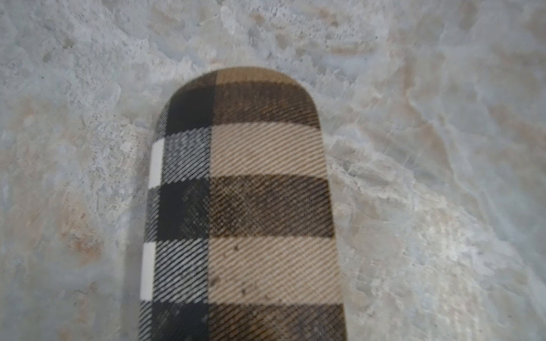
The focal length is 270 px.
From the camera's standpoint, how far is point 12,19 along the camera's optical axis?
145 mm

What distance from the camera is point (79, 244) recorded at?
10.7 cm

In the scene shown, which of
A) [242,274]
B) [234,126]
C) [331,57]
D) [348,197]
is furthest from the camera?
[331,57]

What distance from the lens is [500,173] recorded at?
0.391ft

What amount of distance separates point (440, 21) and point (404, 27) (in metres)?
0.016

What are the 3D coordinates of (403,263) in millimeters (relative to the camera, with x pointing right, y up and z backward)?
(50, -34, -107)

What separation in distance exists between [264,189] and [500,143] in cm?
10.4

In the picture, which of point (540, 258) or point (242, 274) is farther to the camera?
point (540, 258)

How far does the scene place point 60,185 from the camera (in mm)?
116

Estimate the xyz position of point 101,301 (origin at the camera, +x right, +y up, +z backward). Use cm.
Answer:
(-7.1, -5.1, -10.0)

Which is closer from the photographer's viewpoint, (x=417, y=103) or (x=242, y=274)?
(x=242, y=274)

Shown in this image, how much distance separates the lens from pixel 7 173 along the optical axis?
0.118 m

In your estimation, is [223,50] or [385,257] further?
[223,50]

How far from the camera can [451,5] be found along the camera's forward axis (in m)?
0.145

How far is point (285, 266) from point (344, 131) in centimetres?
7.0

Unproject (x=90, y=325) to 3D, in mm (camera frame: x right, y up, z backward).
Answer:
(-74, -59, -97)

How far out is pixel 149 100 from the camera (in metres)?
0.129

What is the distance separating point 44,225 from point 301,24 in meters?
0.149

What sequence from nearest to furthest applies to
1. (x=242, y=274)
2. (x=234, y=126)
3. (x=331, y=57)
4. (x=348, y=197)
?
(x=242, y=274) → (x=234, y=126) → (x=348, y=197) → (x=331, y=57)

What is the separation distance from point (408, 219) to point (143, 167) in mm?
114

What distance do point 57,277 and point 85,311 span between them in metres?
0.019

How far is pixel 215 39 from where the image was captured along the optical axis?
0.458ft

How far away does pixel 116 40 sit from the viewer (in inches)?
5.50
